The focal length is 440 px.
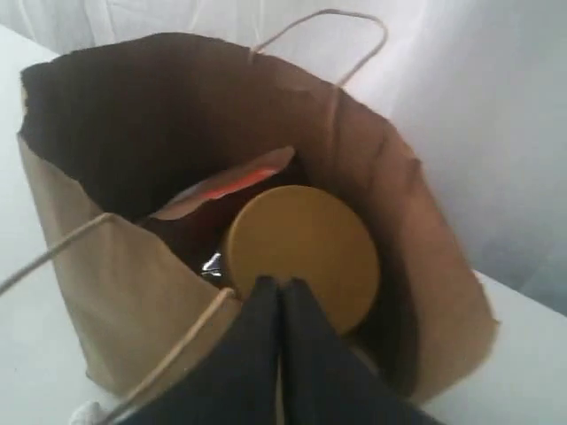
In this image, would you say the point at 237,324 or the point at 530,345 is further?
the point at 530,345

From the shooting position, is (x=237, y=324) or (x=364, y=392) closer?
(x=364, y=392)

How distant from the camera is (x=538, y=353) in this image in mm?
440

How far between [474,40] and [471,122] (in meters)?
0.095

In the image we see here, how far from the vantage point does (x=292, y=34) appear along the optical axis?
0.591 meters

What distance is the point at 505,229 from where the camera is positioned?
1.846 feet

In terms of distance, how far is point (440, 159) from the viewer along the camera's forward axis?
555mm

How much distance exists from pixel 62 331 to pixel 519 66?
520mm

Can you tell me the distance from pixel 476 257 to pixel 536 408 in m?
0.240

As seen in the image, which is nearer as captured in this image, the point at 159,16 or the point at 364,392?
the point at 364,392

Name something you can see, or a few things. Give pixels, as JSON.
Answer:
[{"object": "brown-orange pouch", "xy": [227, 187]}, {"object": "bag", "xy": [115, 274]}]

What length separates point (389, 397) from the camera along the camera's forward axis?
0.222 feet

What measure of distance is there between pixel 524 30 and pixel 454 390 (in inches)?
13.63

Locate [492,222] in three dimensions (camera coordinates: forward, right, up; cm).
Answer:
(56.8, 27.0, -3.6)

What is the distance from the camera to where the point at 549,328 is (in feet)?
1.509

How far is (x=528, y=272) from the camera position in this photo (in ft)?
1.905

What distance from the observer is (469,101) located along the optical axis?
1.611 feet

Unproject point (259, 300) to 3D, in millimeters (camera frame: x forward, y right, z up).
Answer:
(100, -5, -24)
